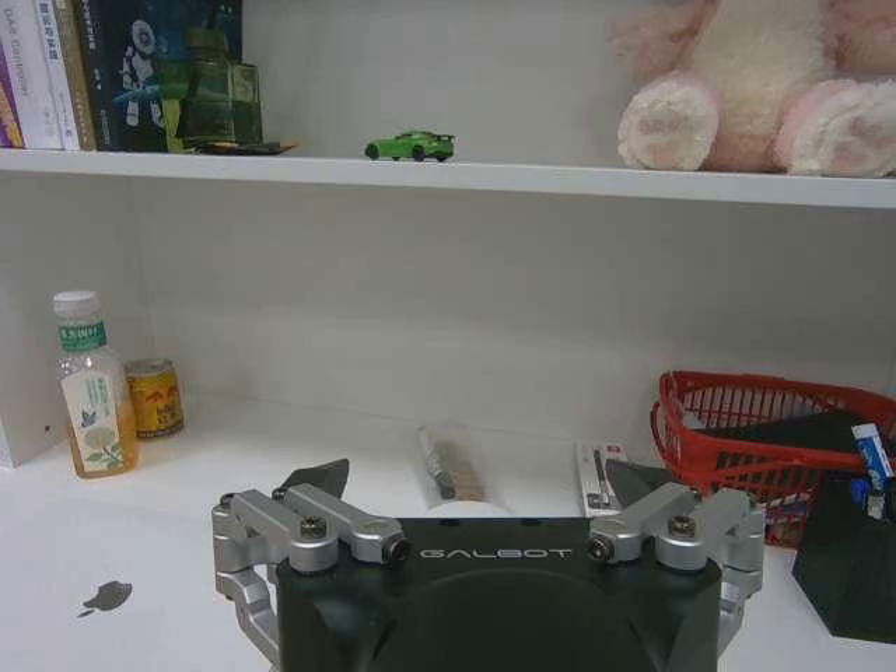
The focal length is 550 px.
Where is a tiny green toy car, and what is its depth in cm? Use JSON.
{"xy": [409, 146], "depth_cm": 46.4}
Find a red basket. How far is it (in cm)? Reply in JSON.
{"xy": [755, 426], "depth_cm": 63.0}
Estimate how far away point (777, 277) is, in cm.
60.6
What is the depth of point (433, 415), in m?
0.75
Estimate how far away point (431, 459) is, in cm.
64.0
